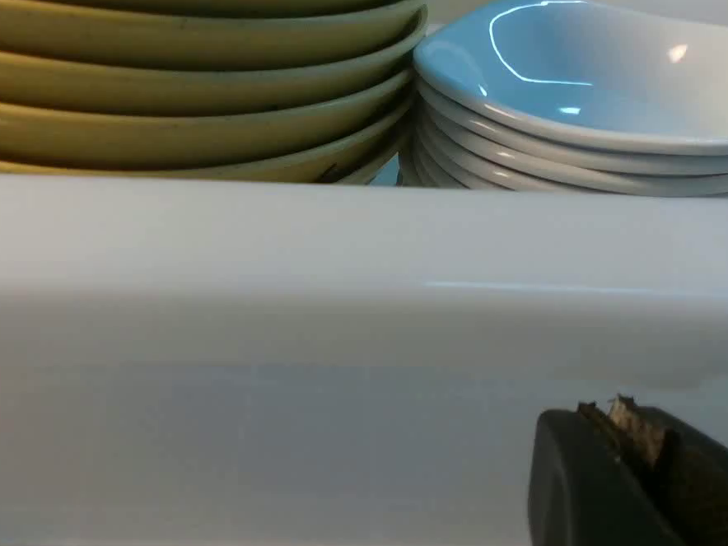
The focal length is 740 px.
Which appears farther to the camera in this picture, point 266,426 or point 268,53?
point 268,53

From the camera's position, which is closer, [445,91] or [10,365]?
[10,365]

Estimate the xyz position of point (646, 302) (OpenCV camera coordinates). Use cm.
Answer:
(4.6, 0.5, 12.5)

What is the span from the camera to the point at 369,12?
0.704 feet

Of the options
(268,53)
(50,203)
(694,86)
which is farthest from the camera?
(694,86)

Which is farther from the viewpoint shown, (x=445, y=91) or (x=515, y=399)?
(x=445, y=91)

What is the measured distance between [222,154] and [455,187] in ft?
0.260

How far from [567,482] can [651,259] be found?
0.155 feet

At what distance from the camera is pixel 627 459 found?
0.332 ft

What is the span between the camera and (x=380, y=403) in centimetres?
13.8

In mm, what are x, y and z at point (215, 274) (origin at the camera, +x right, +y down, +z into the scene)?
(-24, 0, 119)

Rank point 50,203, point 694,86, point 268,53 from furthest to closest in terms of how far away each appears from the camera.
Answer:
point 694,86 > point 268,53 > point 50,203

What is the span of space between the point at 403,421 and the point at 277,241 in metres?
0.044

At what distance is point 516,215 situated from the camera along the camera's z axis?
133 millimetres

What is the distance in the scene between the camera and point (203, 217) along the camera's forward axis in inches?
4.97

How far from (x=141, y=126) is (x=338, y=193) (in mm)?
84

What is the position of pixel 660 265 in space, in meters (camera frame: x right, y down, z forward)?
(0.049, -0.001, 0.128)

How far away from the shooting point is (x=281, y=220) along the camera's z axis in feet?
0.418

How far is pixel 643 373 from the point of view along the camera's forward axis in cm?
13.4

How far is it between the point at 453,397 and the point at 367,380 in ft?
0.055

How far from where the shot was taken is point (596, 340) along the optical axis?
12.8 cm

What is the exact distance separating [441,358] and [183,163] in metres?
0.112

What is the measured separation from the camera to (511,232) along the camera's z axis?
0.428ft
